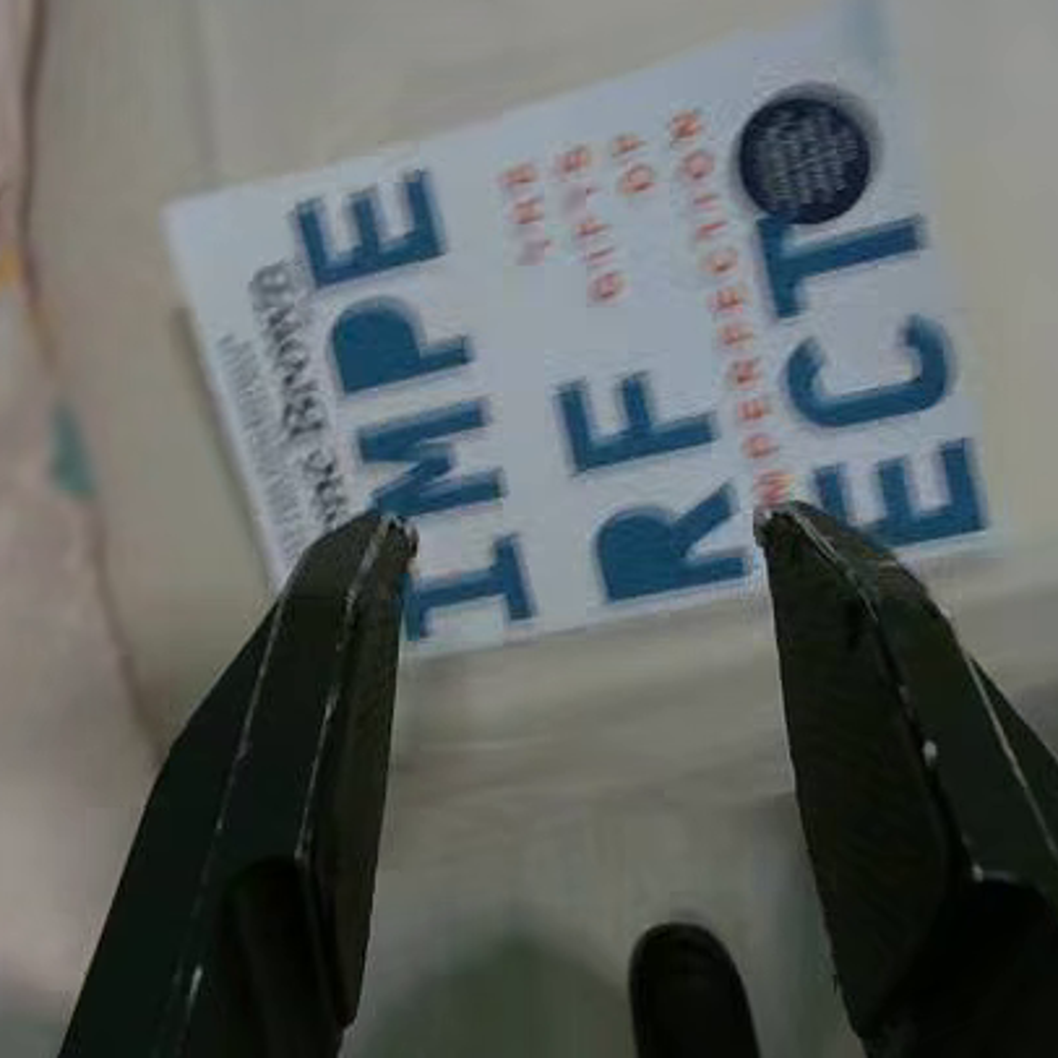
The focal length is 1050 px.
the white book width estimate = 14.6 centimeters
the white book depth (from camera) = 29.4 centimeters
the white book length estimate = 20.4 centimeters
